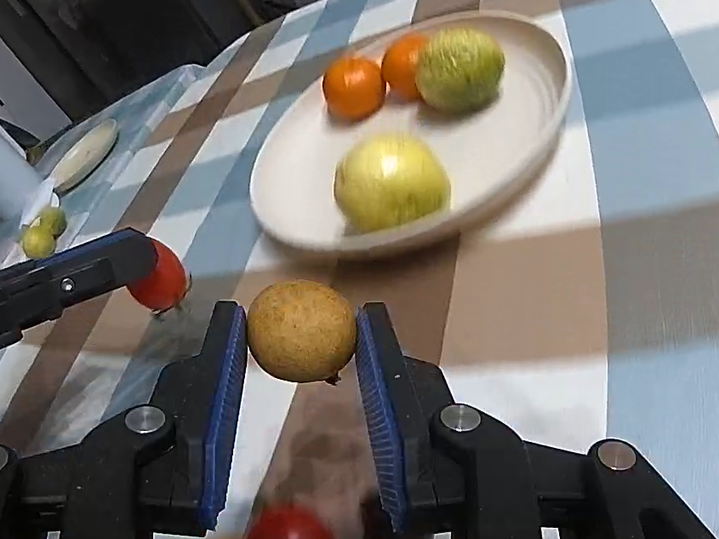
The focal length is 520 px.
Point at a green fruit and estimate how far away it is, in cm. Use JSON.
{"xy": [459, 71], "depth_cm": 27.4}
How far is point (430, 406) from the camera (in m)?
0.083
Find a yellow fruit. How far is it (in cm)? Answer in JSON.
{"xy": [391, 181], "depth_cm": 22.9}
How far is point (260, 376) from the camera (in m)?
0.243
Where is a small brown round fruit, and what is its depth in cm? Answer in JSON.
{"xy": [302, 330], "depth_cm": 11.5}
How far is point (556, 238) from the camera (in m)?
0.207
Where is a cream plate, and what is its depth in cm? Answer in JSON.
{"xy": [539, 82], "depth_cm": 27.6}
